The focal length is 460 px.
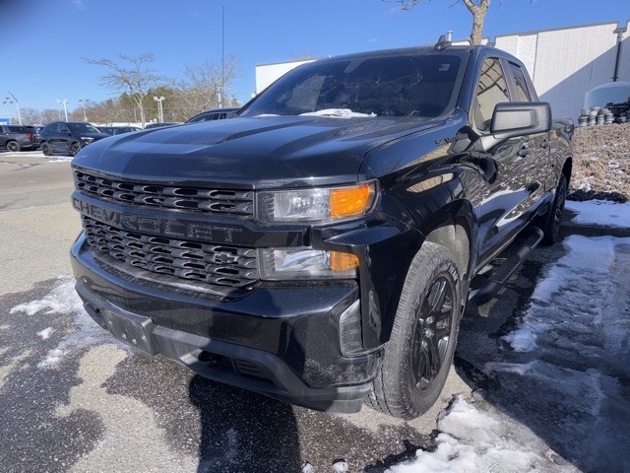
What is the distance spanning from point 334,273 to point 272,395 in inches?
21.9

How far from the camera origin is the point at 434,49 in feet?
10.5

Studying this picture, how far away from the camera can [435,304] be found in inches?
89.3

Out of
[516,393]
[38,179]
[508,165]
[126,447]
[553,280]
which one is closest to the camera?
[126,447]

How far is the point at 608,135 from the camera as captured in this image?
1312 centimetres

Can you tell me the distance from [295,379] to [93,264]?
127 cm

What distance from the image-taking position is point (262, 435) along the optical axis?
7.13ft

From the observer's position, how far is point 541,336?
313 centimetres

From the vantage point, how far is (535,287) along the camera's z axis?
4055 millimetres

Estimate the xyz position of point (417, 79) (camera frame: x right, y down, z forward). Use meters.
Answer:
(0.66, -1.01, 2.97)

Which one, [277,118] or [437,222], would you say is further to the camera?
[277,118]

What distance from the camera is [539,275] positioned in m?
4.35

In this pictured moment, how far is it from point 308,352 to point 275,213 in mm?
530

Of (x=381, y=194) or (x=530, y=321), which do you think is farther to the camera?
(x=530, y=321)

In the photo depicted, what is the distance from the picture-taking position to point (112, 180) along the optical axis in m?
2.12

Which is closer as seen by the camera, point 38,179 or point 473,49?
point 473,49

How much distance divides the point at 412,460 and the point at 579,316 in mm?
2133

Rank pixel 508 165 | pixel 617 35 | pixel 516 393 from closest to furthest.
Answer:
pixel 516 393
pixel 508 165
pixel 617 35

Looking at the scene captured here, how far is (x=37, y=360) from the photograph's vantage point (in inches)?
113

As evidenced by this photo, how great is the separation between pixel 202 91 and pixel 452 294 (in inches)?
1551

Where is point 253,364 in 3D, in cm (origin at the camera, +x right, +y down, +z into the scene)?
(-24, 49, 179)

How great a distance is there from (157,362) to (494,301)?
2.63 meters

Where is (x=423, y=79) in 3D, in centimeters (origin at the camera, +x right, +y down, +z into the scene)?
(69, -100, 295)
